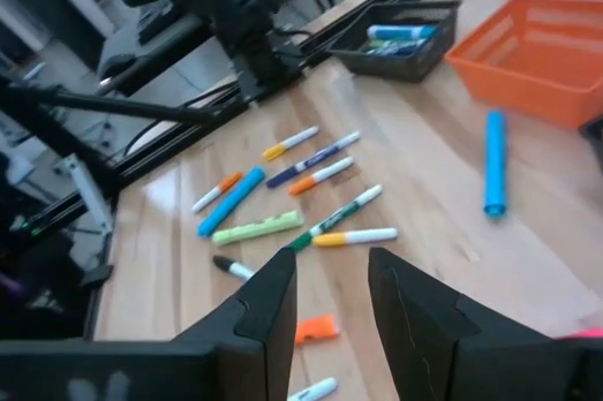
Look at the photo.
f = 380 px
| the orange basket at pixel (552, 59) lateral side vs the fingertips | right |
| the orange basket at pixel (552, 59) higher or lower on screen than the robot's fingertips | higher |
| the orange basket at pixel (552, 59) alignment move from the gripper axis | right: 26 cm, up: 5 cm |
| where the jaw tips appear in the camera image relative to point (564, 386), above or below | above |
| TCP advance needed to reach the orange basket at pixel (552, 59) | 33 cm |
